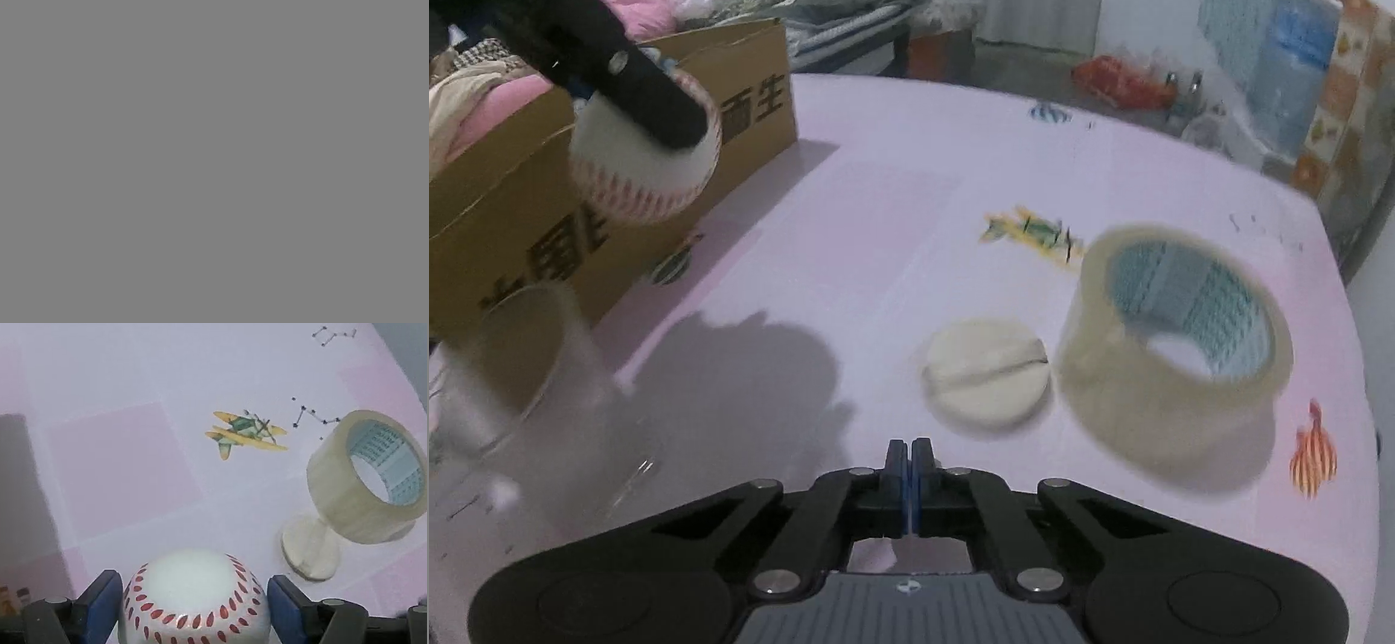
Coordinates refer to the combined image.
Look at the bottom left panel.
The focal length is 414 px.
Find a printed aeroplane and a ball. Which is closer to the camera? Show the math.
Printed aeroplane: pixel (249, 435), depth ≈ 33.9 cm
Ball: pixel (196, 603), depth ≈ 12.3 cm
Depths: 12.3 < 33.9
Closer to the camera: ball
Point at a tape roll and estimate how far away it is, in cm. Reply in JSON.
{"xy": [353, 487], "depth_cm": 27.8}
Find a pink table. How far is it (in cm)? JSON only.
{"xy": [111, 371], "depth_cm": 33.7}
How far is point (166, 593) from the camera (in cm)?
12.7
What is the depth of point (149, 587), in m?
0.131
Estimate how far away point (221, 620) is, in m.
0.120
